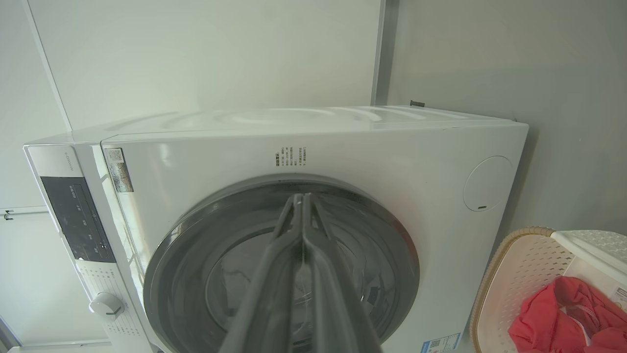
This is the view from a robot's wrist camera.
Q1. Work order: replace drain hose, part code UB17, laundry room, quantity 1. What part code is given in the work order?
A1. The part code is UB17.

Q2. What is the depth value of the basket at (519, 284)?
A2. ~15.1in

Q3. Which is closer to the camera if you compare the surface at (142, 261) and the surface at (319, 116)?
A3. the surface at (142, 261)

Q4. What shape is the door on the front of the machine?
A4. The door is round.

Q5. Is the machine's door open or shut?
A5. It is shut.

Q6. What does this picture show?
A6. A gripper is in front of a white front-loading washing machine, with a pale basket holding red fabric beside it.

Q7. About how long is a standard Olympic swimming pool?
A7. 50 metres

